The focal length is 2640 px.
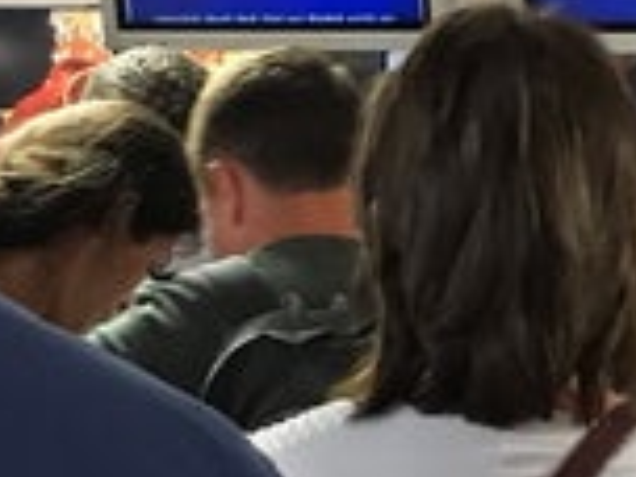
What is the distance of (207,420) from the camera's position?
1.29 m

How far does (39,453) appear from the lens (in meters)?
1.23

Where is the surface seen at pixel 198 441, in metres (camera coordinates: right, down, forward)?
(-0.06, 0.10, 1.28)

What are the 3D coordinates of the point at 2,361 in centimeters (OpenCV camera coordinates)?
(-15, 6, 125)

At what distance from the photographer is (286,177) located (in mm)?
3694

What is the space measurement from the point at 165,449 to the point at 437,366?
112cm

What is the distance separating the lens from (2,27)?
1275 centimetres

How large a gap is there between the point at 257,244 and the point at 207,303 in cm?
19

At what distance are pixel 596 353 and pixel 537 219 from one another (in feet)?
0.45

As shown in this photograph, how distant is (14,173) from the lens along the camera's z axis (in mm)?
3582

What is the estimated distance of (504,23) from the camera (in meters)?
2.52

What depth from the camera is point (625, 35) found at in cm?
601

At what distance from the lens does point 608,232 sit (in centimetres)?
244

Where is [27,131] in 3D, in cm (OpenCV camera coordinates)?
(-41, -15, 372)
